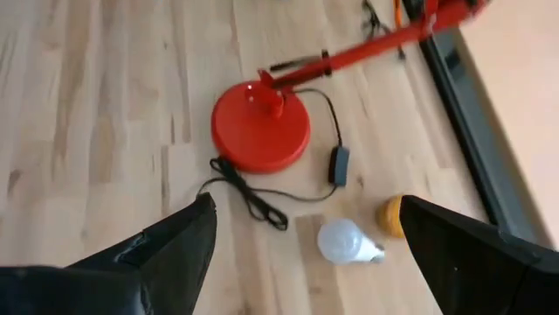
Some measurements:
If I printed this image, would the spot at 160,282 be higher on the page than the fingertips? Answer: No.
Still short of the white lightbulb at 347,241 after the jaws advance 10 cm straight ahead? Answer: Yes.
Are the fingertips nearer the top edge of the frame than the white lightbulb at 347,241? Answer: Yes.
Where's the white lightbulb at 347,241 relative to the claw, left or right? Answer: That's right.
